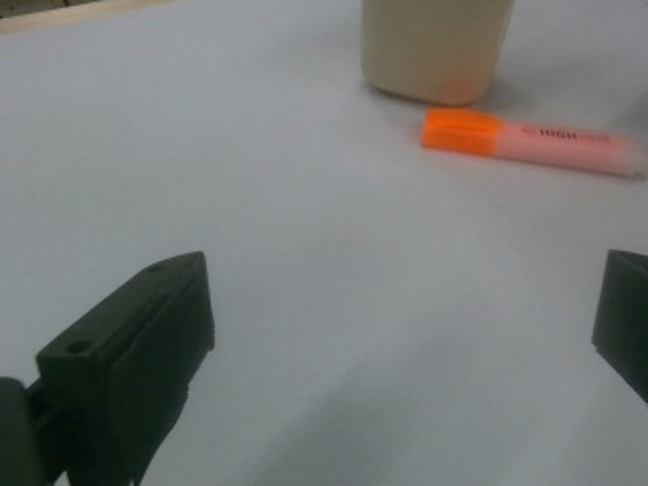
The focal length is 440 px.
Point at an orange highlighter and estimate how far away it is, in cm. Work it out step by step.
Location: (535, 142)
Opposite edges: (533, 162), (538, 126)
Apparent size = sqrt((538 - 533)**2 + (162 - 126)**2) = 36 px
Physical size ~ 2.0 cm
Distance from the camera = focal length * physical size / apparent size = 440 * 2.0 / 36 = 24.4 cm
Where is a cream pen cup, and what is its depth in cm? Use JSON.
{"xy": [436, 49], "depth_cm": 24.2}
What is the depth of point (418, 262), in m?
0.187
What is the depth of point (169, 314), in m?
0.075
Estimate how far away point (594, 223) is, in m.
0.208
